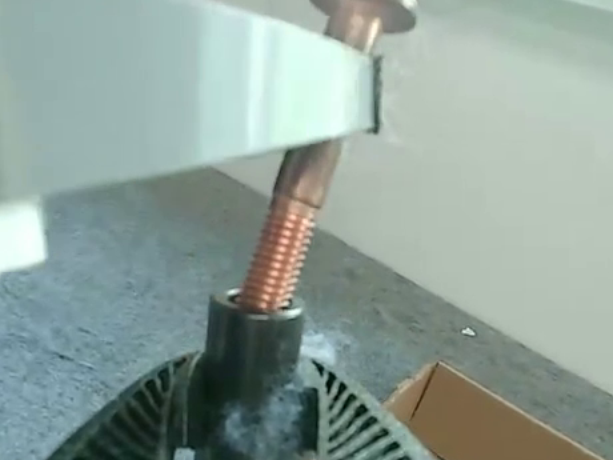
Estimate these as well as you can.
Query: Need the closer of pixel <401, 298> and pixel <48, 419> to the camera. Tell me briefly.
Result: It looks like pixel <48, 419> is nearer.
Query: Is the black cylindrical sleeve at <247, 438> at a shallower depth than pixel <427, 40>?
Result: Yes.
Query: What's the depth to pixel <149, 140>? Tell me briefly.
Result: 0.062 m or so.
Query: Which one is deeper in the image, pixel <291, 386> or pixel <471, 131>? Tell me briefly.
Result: Looks like pixel <471, 131>.
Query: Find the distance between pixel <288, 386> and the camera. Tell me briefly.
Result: The camera is 0.108 m from pixel <288, 386>.
